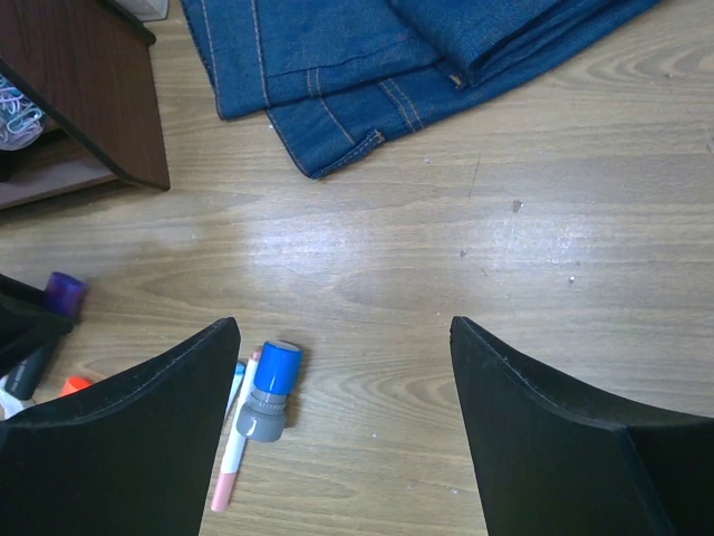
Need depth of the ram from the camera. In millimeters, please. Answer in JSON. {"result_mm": null}
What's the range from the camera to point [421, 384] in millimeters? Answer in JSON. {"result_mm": 300}
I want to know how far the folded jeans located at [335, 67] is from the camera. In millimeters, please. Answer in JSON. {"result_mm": 303}
